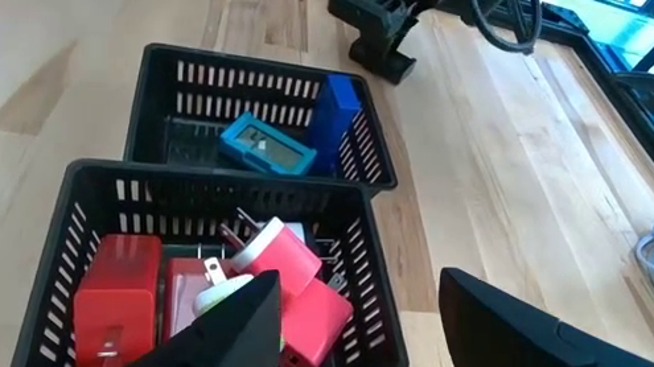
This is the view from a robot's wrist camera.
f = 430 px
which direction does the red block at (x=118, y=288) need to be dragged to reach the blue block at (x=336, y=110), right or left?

Right.

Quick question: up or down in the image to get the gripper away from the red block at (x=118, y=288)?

Up.

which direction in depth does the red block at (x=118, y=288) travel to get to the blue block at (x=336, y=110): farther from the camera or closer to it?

Farther.

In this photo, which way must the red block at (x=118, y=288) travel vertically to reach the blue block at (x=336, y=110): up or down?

Up.

